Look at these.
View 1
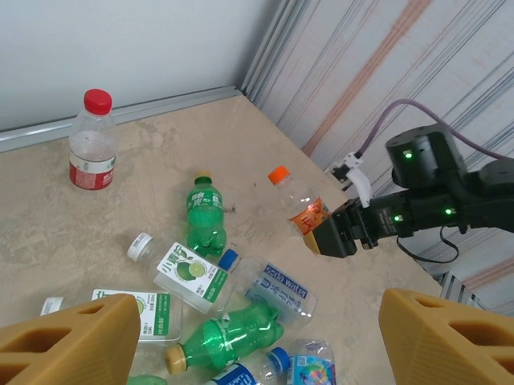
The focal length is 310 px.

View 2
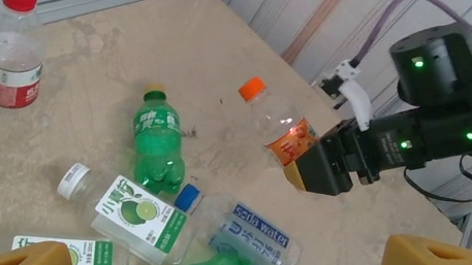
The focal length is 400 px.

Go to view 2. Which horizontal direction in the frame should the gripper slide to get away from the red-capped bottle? Right.
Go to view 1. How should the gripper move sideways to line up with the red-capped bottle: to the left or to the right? Left.
